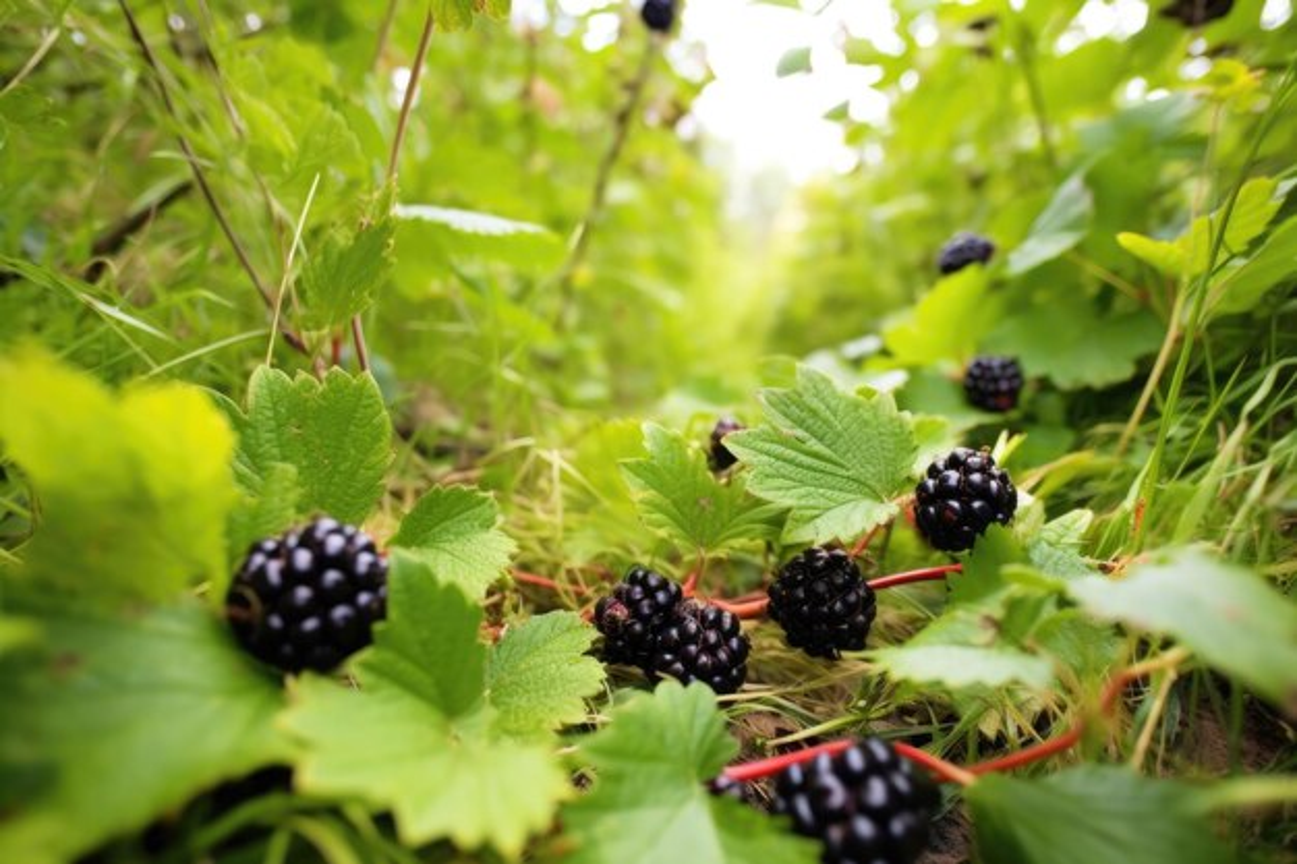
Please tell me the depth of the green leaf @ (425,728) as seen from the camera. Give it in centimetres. Looks like 12 centimetres.
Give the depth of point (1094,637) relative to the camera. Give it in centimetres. That's 15 centimetres.
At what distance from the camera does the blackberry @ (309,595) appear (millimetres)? It's roughly 119 millimetres from the lens.
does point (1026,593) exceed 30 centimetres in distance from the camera no
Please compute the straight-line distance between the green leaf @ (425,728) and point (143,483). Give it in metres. They're about 0.05 metres apart.
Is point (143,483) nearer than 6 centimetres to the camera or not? no
